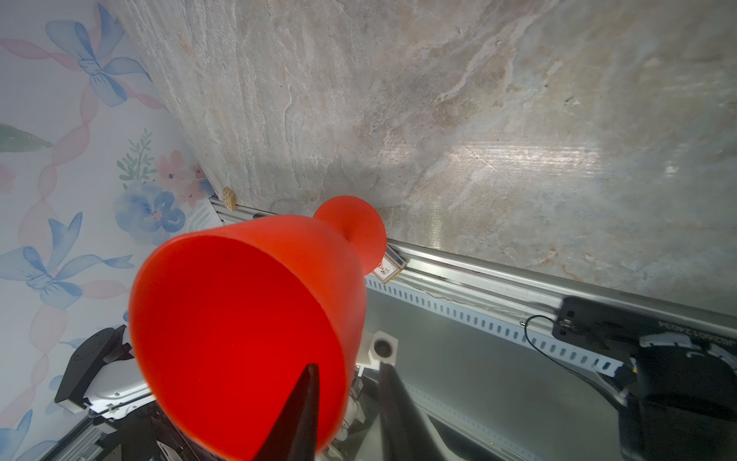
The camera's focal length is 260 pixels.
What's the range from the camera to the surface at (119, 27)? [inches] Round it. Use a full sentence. The range from the camera to the surface at (119, 27) is 22 inches.
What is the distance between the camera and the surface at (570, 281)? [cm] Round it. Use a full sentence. From where the picture was taken, the surface at (570, 281) is about 30 centimetres away.
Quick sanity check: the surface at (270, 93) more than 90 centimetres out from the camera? no
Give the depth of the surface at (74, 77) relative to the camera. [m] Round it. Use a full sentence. From the viewpoint of this photo, the surface at (74, 77) is 0.51 metres away.
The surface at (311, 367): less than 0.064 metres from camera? no
